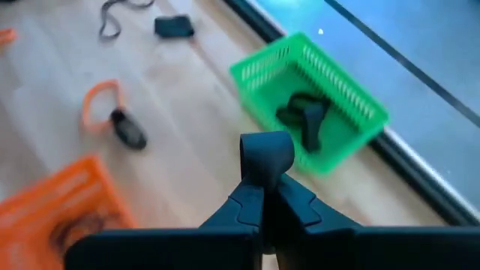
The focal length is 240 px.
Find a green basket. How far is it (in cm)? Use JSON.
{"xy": [290, 67], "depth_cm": 33.7}
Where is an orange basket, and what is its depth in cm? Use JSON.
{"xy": [72, 206], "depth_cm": 24.1}
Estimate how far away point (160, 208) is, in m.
0.256
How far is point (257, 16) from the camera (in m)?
0.365
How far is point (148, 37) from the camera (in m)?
0.354
